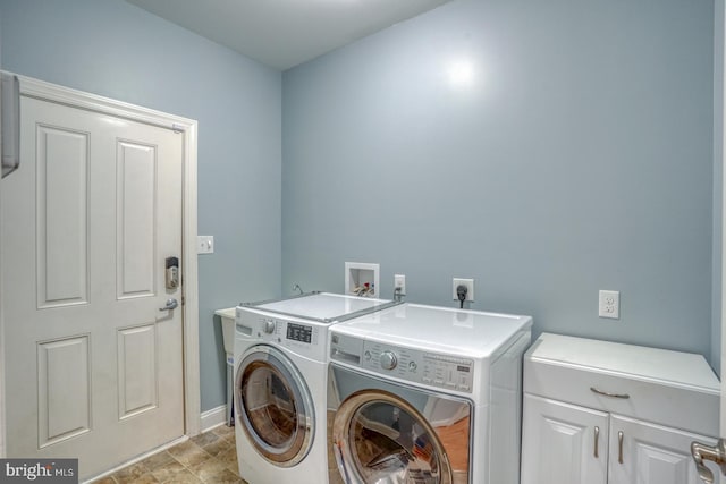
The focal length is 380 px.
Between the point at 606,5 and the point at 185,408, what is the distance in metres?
3.15

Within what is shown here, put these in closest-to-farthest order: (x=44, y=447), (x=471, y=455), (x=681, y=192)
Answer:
(x=471, y=455) → (x=681, y=192) → (x=44, y=447)

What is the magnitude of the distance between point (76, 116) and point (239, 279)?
52.3 inches

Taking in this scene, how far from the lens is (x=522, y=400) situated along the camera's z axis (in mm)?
1574

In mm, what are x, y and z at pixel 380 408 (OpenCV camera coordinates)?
(67, 639, 1465)

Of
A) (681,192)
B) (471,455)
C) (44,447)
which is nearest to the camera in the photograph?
(471,455)

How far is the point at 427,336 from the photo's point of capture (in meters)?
1.46

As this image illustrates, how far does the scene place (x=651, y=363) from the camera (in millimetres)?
1439

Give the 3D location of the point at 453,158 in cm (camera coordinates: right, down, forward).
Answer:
(50, -47, 212)

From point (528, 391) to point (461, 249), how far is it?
0.80 metres

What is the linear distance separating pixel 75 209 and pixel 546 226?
235 centimetres

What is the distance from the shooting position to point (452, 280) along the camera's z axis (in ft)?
7.01

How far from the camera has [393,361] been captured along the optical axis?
1.36 meters

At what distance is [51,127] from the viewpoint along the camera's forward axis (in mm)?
1861

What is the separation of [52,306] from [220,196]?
43.4 inches

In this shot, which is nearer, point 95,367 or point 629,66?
point 629,66

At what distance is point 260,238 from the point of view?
2.85 metres

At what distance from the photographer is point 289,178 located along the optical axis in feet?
9.65

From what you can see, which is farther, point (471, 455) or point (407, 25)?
point (407, 25)

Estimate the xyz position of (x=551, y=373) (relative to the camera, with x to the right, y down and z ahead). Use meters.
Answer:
(0.74, 0.51, 1.49)

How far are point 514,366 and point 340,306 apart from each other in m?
0.89

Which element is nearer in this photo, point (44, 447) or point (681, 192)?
point (681, 192)

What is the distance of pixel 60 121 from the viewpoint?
189 cm
